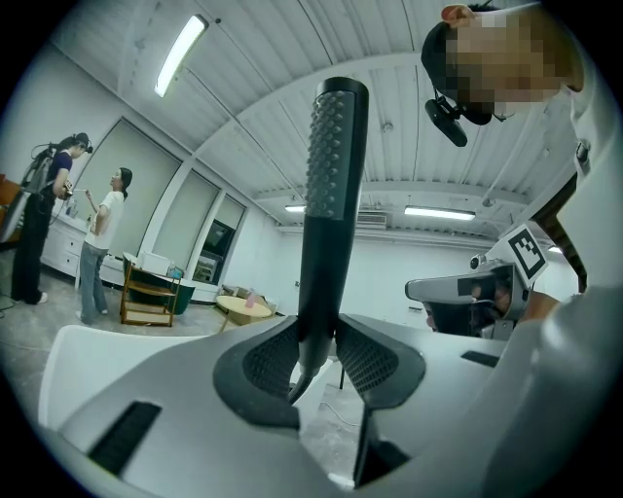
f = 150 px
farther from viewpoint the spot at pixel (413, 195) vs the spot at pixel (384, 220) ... The spot at pixel (384, 220).
